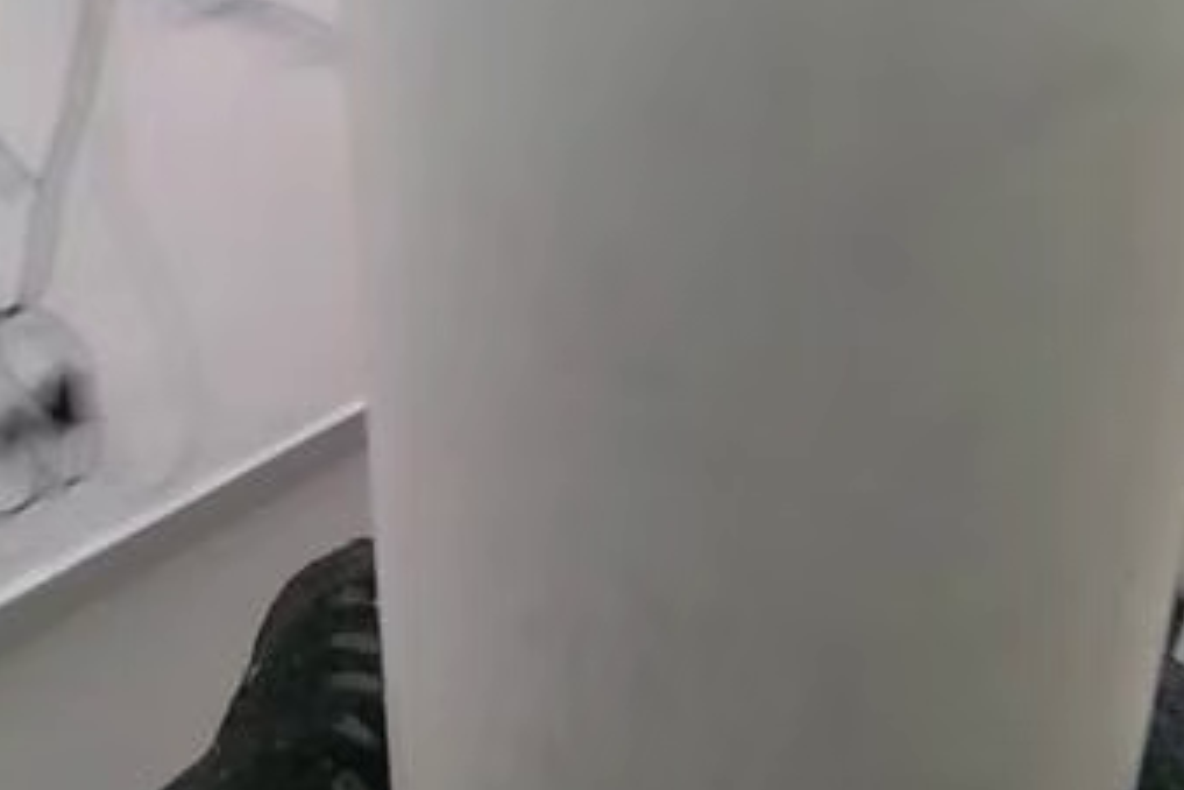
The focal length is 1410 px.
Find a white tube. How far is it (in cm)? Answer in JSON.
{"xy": [815, 22], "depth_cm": 5.1}
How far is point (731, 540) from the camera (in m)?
0.05
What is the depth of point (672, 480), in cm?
5.2
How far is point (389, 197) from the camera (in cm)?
5.7
